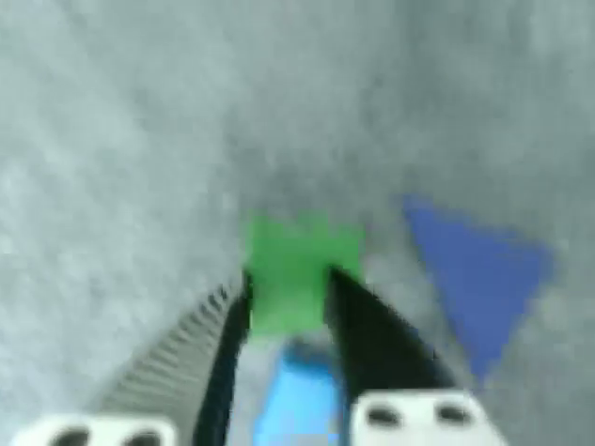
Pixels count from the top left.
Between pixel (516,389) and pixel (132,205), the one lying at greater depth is pixel (516,389).
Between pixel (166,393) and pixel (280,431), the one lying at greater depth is pixel (280,431).
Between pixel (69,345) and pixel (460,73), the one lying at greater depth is pixel (69,345).
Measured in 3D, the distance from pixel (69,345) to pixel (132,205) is 5 cm.
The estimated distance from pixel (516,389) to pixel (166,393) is 12 cm.
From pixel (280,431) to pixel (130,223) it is 8 cm.
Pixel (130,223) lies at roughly 12 cm from the camera.
